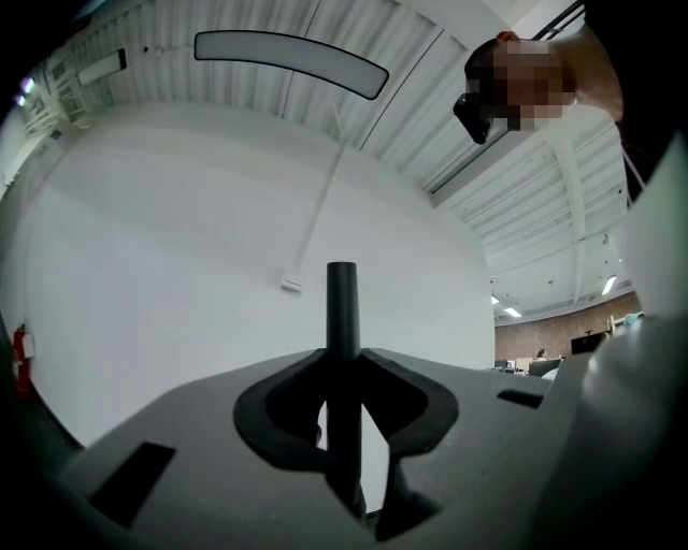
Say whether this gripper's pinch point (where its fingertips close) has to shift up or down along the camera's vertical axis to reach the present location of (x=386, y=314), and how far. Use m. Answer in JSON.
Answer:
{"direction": "down", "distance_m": 0.159}

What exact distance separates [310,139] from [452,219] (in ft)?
5.27

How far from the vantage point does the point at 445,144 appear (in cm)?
100.4

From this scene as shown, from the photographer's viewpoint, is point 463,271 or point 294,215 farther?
point 463,271

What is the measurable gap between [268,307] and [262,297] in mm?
48

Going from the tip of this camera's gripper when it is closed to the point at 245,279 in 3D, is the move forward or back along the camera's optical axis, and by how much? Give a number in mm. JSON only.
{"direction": "forward", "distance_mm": 485}

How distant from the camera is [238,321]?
1.757 ft

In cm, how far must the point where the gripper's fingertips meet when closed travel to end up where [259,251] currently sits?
67.3

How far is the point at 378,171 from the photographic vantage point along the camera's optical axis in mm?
1230

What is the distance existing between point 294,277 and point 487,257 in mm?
3021

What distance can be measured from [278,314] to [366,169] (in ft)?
4.00

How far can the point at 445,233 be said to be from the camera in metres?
1.36

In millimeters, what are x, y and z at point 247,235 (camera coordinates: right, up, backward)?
(-426, 167, -650)

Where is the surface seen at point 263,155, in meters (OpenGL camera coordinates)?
(-0.497, 0.738, -0.819)

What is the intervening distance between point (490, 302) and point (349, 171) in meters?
1.96

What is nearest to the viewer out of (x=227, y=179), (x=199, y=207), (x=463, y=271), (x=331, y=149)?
(x=199, y=207)

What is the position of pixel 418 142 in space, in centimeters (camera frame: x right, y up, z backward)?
(62.5, 109.6, -106.4)

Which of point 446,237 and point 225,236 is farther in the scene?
point 446,237

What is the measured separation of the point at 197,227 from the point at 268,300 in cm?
47.1

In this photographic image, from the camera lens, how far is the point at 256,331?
552 millimetres

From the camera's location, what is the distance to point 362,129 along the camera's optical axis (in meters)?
1.07

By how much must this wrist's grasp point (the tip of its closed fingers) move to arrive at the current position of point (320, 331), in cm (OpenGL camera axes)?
(-10.4, -19.1, -54.3)

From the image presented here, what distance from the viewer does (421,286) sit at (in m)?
0.99

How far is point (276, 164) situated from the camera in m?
0.83

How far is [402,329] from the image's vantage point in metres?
0.82

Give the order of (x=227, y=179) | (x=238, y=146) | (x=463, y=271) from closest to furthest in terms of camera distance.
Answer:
(x=227, y=179) < (x=238, y=146) < (x=463, y=271)

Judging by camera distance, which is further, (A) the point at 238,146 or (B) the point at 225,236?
(A) the point at 238,146
